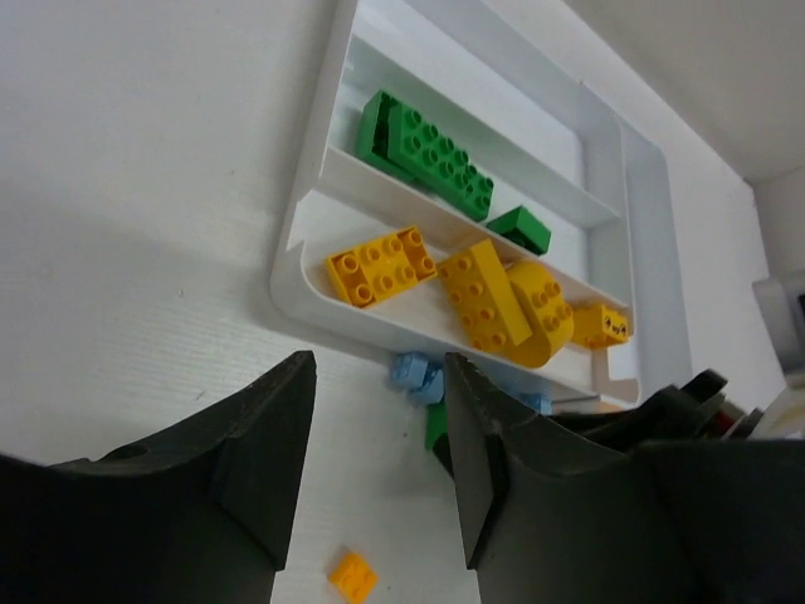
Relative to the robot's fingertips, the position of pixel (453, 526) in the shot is lower.
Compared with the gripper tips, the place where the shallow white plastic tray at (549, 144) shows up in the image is higher.
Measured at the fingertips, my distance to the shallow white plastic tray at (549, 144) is 34 cm.
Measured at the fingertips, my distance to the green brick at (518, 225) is 19 cm.
